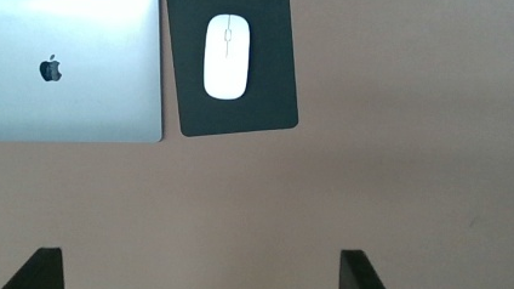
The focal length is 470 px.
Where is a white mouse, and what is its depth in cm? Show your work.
Position in the image: (226, 57)
Edge pixels: (226, 15), (226, 98)
Size in pixels = 98 − 15 = 83 px
True size ≈ 11.1 cm
Depth = focal length × true size ÷ size in pixels = 470 × 11.1 ÷ 83 = 62.9 cm
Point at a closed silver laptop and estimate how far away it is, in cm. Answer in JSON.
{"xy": [52, 61], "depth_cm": 63.9}
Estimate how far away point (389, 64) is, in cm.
64.0
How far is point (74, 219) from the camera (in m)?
0.682
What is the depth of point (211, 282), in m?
0.694
